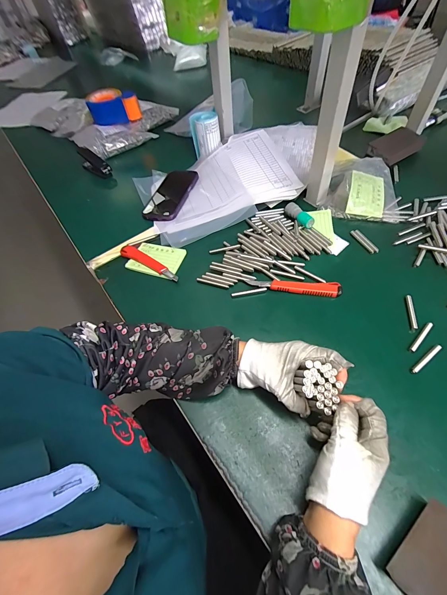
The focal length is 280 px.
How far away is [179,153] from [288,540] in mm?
881

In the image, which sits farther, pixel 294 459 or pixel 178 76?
pixel 178 76

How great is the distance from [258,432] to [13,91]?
1817mm

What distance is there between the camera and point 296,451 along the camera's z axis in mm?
329

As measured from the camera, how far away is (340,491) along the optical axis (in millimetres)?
242

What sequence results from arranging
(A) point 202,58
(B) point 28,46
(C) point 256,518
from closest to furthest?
(C) point 256,518
(A) point 202,58
(B) point 28,46

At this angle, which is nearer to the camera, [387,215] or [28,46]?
[387,215]

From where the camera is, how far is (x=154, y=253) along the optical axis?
1.763 ft

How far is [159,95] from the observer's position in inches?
49.82

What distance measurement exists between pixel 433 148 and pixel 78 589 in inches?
37.56

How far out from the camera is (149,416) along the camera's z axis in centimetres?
51.0

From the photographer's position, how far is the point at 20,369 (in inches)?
8.95

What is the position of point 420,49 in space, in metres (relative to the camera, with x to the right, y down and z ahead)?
(0.598, -0.756, 0.845)

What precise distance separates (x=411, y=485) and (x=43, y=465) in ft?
1.159

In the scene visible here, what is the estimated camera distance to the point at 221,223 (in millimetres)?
545

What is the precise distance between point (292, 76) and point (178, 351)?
119.6 cm

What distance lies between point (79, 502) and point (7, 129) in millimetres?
1295

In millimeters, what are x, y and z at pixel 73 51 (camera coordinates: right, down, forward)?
(-866, -1422, 1603)

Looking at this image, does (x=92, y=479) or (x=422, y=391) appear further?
(x=422, y=391)

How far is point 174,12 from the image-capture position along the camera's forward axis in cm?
47.1

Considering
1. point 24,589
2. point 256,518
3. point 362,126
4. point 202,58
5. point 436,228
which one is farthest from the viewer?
point 202,58

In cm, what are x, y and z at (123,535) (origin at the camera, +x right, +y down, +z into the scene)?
(-7.8, 18.7, 21.8)

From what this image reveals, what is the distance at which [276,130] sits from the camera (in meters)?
0.715
